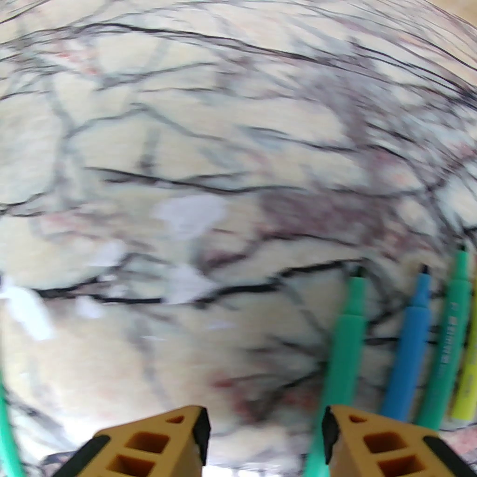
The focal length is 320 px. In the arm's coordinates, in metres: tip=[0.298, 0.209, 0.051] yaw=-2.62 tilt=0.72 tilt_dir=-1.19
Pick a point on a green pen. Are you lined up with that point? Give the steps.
Green pen: at (456, 310)
Where the gripper would land if lowered vertically: (258, 368)
Gap right in the picture ≈ 0.112 m
Gap up in the picture ≈ 0.024 m
Picture right, in the arm's axes = (cos(yaw), sin(yaw)) = (cos(-2.62), sin(-2.62)) = (-0.867, -0.498)
Picture up, in the arm's axes = (-sin(yaw), cos(yaw)) = (0.498, -0.867)
Move = gap right * picture right + gap up * picture up = 0.112 * (-0.867, -0.498) + 0.024 * (0.498, -0.867) = (-0.085, -0.077) m
Goal = tip + move = (0.298, 0.209) + (-0.085, -0.077) = (0.213, 0.132) m
Distance to move = sqrt((-0.085)^2 + (-0.077)^2) = 0.115 m
Lined up (within 0.02 m)? 0.115 >= 0.02, so no
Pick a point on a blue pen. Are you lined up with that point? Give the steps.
Blue pen: at (400, 391)
Where the gripper would land if lowered vertically: (258, 368)
Gap right in the picture ≈ 0.071 m
Gap up in the picture ≈ -0.017 m
Picture right, in the arm's axes = (cos(yaw), sin(yaw)) = (cos(-2.62), sin(-2.62)) = (-0.867, -0.498)
Picture up, in the arm's axes = (-sin(yaw), cos(yaw)) = (0.498, -0.867)
Move = gap right * picture right + gap up * picture up = 0.071 * (-0.867, -0.498) + (-0.017) * (0.498, -0.867) = (-0.070, -0.021) m
Goal = tip + move = (0.298, 0.209) + (-0.070, -0.021) = (0.228, 0.188) m
Distance to move = sqrt((-0.070)^2 + (-0.021)^2) = 0.073 m
Lined up (within 0.02 m)? 0.073 >= 0.02, so no
